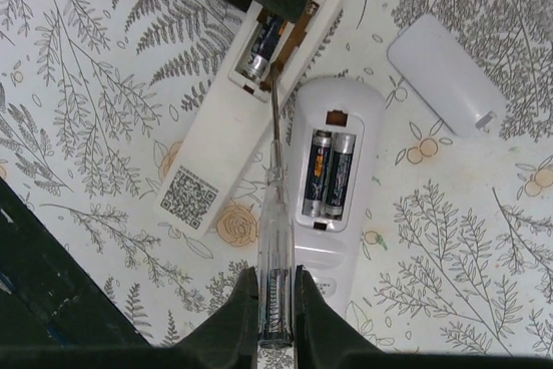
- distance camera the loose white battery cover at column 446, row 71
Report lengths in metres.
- Depth: 0.188 m.
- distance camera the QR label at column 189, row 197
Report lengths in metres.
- Depth: 0.220 m.
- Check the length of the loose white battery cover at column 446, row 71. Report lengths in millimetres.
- Somewhere around 71 mm.
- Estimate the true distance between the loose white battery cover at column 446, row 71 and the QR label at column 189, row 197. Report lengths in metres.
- 0.146 m
